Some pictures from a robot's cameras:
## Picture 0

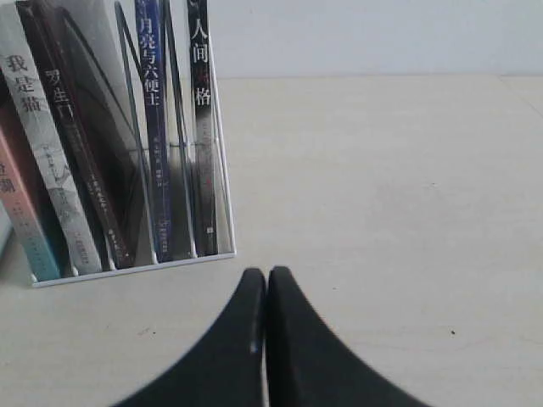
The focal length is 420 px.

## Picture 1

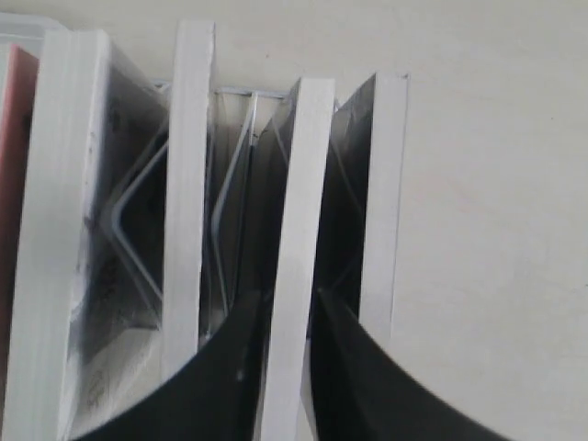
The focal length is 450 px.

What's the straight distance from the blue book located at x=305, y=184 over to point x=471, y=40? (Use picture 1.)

Going straight from the blue book located at x=305, y=184 to point x=471, y=40 covers 28.9 cm.

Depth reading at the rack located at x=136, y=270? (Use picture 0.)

The photo places the rack located at x=136, y=270 at a depth of 34.5 cm.

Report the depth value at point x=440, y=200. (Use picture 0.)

In camera coordinates, point x=440, y=200 has a depth of 41.4 cm.

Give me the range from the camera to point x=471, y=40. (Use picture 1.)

From the lens, point x=471, y=40 is about 36.6 cm away.

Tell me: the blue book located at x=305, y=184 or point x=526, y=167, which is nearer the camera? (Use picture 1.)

Out of the blue book located at x=305, y=184 and point x=526, y=167, closest to the camera is the blue book located at x=305, y=184.

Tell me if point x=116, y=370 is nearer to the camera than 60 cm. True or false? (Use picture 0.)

true

